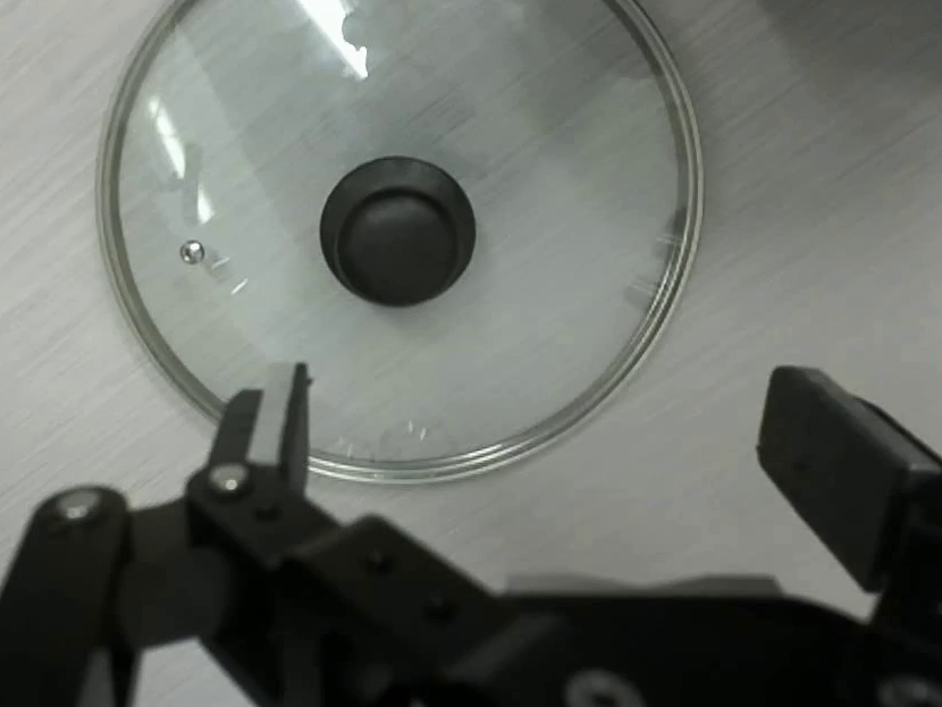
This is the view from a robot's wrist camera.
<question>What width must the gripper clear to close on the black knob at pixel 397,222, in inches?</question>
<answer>2.2 inches</answer>
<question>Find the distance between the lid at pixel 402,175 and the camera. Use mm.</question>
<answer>302 millimeters</answer>
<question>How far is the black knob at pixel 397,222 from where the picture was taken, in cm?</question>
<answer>29.3 centimeters</answer>
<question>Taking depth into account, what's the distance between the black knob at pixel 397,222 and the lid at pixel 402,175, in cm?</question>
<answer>2.1 centimeters</answer>
